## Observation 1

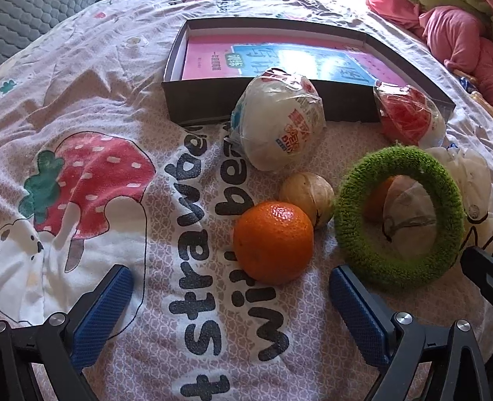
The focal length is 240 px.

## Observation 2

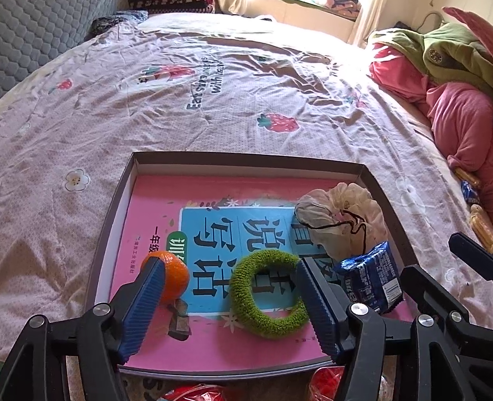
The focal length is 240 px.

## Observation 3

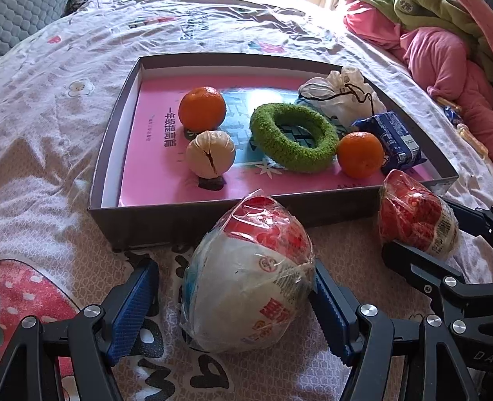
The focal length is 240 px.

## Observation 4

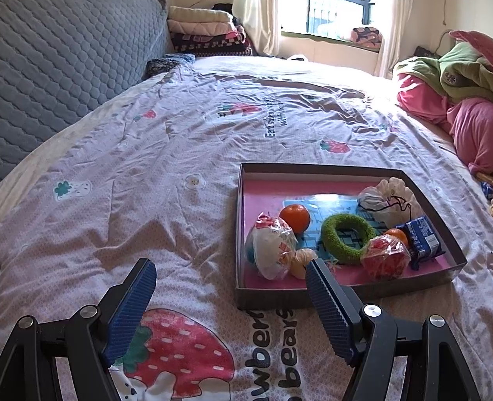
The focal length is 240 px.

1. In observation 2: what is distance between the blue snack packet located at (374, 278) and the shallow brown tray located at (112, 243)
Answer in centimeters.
The distance is about 23.9 cm.
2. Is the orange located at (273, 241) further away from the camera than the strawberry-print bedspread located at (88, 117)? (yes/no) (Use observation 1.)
No
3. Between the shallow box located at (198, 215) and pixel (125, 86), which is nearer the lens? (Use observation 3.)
Going with the shallow box located at (198, 215).
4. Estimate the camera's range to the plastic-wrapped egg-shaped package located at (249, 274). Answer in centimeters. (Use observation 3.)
Maybe 8.0 cm.
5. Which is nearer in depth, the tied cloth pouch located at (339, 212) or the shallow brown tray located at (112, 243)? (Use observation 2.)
Closer: the shallow brown tray
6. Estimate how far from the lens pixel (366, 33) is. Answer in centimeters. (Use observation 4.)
It's about 214.8 cm away.
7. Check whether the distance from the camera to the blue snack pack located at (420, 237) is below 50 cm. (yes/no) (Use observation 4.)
Yes
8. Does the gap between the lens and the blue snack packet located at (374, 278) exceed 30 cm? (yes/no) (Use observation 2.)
No
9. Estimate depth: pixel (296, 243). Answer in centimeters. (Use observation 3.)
Its depth is about 9.2 cm.
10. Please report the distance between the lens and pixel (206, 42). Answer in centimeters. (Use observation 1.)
27.9 cm, roughly.
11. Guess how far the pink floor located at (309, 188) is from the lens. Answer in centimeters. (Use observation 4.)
It's roughly 38.3 cm from the lens.
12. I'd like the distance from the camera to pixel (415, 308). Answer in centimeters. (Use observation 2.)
It's 18.8 cm away.
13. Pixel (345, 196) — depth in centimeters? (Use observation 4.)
Maybe 36.6 cm.
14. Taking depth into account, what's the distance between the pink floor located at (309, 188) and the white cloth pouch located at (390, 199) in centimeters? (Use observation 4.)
The distance is about 13.3 cm.
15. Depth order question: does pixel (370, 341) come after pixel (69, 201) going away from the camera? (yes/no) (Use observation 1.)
No
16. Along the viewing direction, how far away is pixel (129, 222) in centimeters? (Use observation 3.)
11.0 cm or so.
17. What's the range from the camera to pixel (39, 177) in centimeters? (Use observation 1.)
It's roughly 13.3 cm from the lens.
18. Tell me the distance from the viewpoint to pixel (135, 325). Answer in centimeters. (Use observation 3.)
Looks like 8.0 cm.
